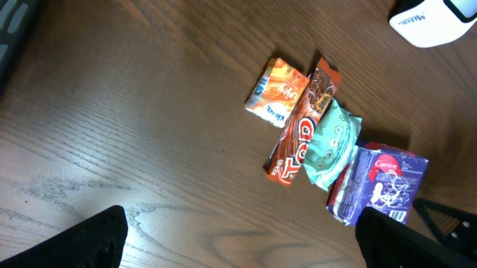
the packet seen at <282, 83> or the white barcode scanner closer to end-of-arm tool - the packet
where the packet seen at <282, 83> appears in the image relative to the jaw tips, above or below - above
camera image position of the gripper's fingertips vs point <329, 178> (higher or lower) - lower
